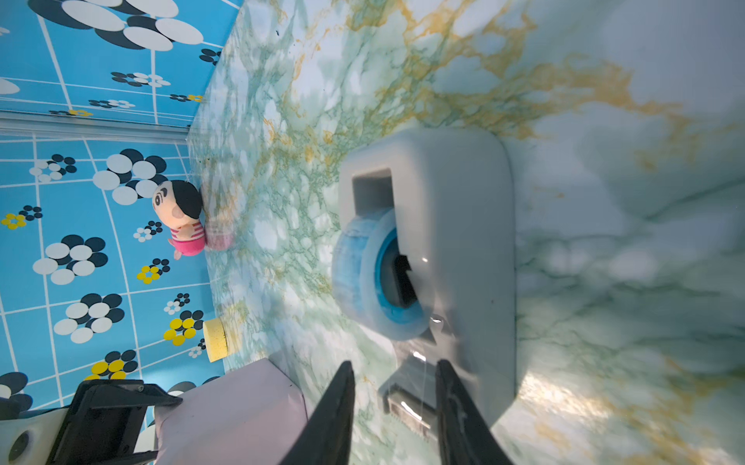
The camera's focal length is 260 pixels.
Counting only the direction the gripper points, the tape dispenser seen at column 455, row 201 is ahead of the jaw tips by 1.5cm.
The left/right gap between the gripper fingers and the tape dispenser seen at column 455, row 201 measures 2.1cm right.
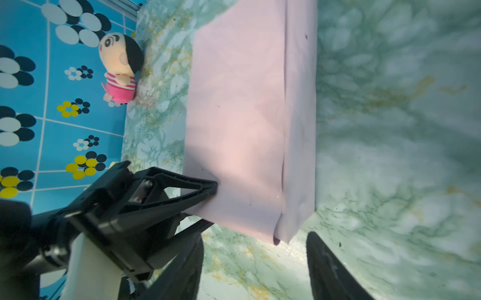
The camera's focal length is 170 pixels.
Counting only the direction the gripper points, the paper seen at column 233, row 116 is ahead of the jaw tips by 8.6cm.
The left/right gap between the gripper fingers and the paper seen at column 233, row 116 measures 1.6cm left.
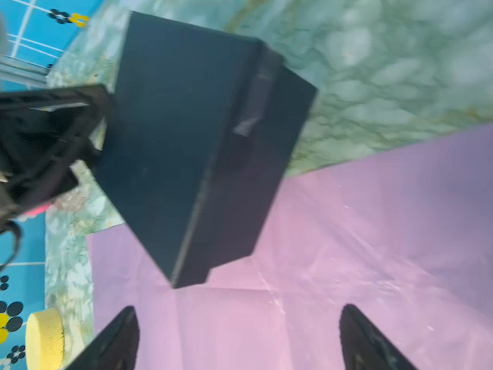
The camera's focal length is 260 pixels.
Counting only the direction the gripper points, the box seen at column 188, row 137 is ahead of the jaw tips by 7.5cm.
The left/right gap between the gripper fingers and the box seen at column 188, row 137 measures 2.5cm left.
